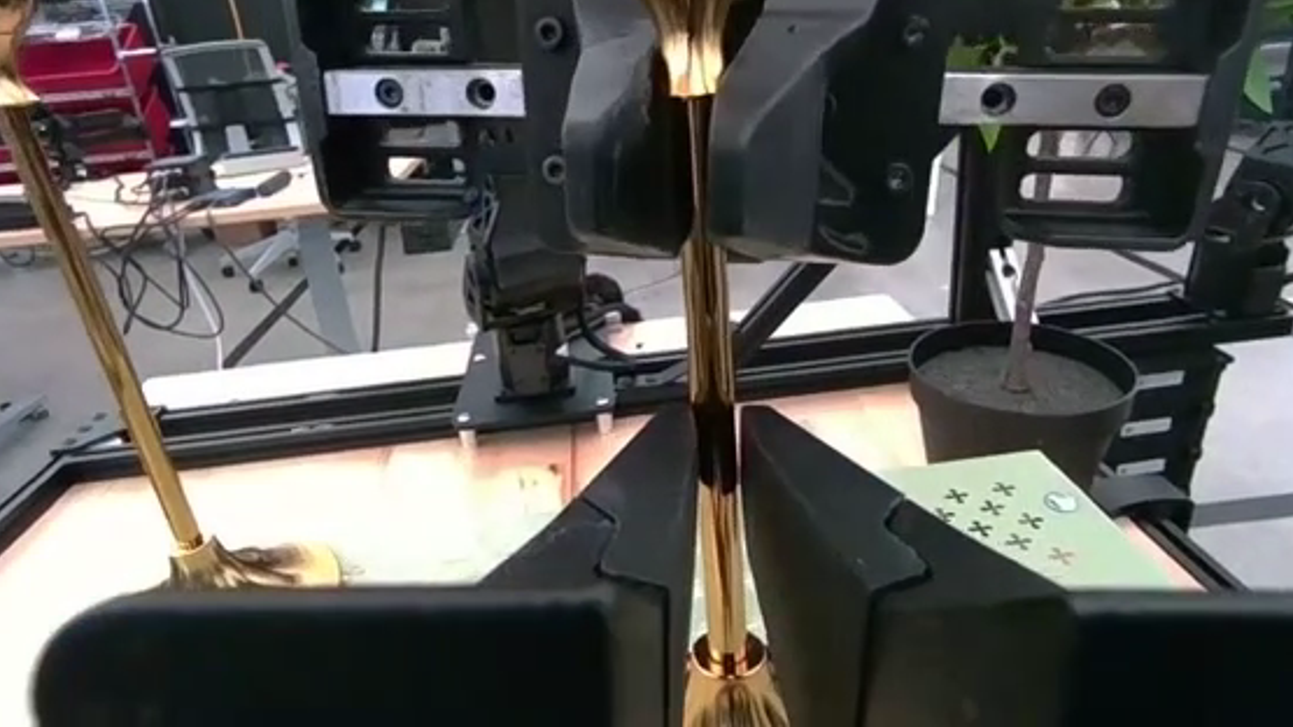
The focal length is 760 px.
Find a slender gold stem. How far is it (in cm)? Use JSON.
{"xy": [10, 120], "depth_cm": 15.9}
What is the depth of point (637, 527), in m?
0.069
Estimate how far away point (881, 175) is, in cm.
14.4
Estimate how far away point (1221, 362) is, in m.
0.626
